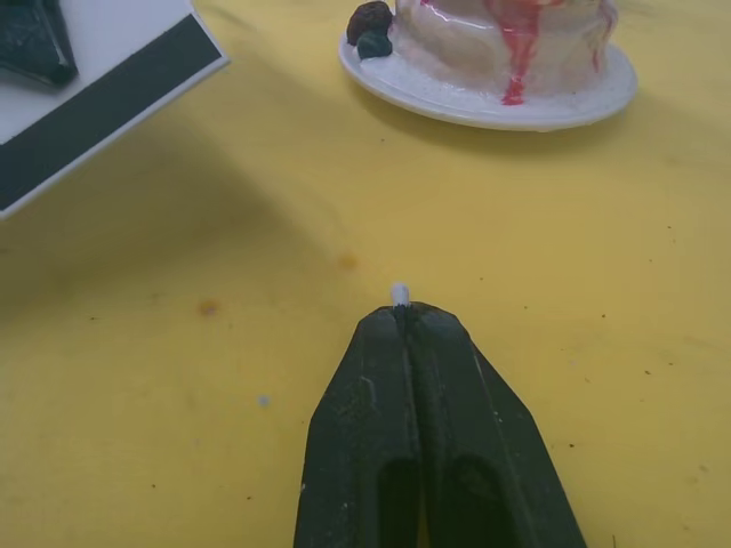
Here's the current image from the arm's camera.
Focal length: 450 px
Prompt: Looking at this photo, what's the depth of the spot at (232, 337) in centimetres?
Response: 10.2

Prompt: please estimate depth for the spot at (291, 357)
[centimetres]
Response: 9.9

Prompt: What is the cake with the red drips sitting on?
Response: A white plate

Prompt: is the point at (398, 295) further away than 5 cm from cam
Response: Yes.

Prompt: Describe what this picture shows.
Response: A dark gripper with a small white tip showing between its jaws points across a yellow surface toward a cake-like item with red drips.

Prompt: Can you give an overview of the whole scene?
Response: A dark gripper reaches in from the bottom over a yellow surface scattered with small specks and a few stains. At the top is a pale cake-like item with red drips on a white plate, with dark berry-like pieces beside it. In the upper left is part of a white, flat-edged object with a dark stripe and a dark piece on it.

